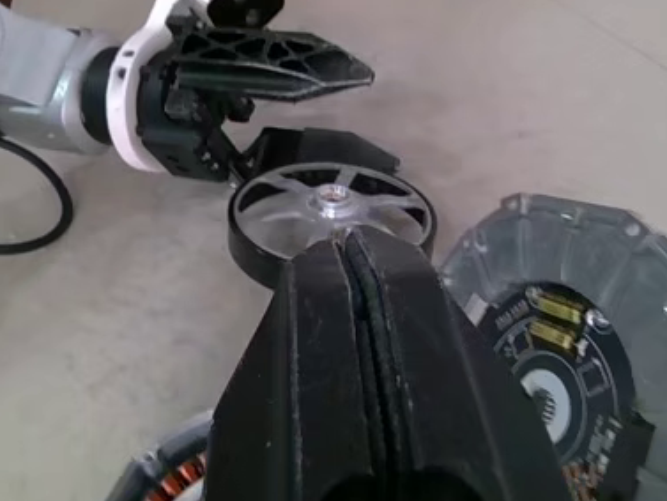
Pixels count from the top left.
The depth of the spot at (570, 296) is 0.146 m.
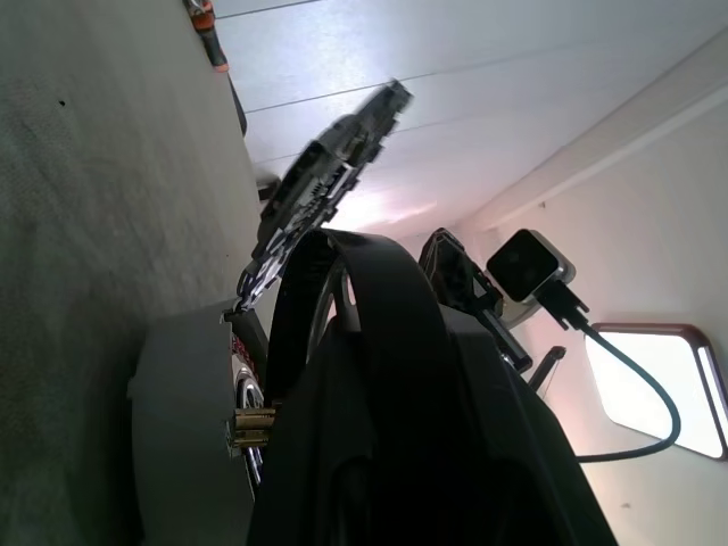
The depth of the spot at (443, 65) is 1.193 m.
